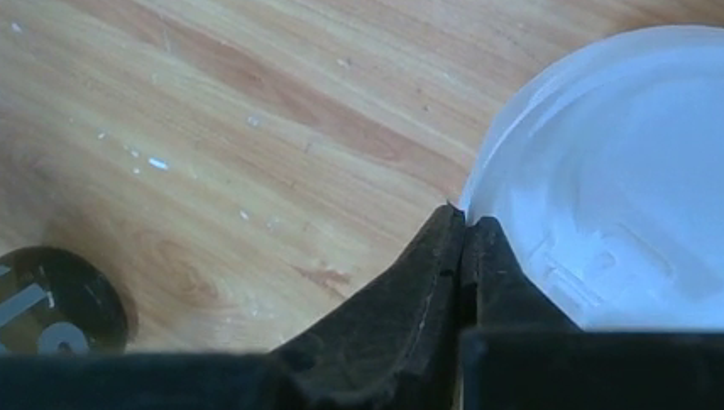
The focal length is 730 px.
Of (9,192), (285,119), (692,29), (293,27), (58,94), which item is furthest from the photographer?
(9,192)

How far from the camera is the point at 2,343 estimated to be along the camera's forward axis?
0.292 metres

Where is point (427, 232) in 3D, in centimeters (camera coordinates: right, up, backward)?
(1.2, -0.5, -12.9)

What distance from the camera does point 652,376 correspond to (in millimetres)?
33

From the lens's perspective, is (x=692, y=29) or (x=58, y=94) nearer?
(x=692, y=29)

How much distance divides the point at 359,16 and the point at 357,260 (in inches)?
3.36

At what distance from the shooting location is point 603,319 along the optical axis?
0.169m

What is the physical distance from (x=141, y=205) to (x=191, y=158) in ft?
0.138

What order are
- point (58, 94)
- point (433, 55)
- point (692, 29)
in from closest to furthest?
point (692, 29), point (433, 55), point (58, 94)

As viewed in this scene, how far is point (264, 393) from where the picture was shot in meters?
0.040

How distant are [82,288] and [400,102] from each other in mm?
180

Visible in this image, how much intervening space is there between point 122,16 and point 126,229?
0.312 feet

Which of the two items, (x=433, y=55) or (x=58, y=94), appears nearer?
(x=433, y=55)

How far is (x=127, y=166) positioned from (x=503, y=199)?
0.178 meters

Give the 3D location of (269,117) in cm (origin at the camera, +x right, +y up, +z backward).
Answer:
(-2.8, 2.8, -23.5)

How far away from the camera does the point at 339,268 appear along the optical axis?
254mm

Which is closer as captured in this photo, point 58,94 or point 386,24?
point 386,24

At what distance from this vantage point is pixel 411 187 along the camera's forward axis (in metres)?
0.218

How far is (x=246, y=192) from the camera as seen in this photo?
0.259m

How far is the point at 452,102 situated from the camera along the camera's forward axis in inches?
7.66

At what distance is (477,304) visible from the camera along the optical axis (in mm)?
95

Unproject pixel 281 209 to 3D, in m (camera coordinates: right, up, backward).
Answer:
(-0.025, -0.001, -0.254)

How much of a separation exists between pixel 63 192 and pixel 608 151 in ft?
0.785
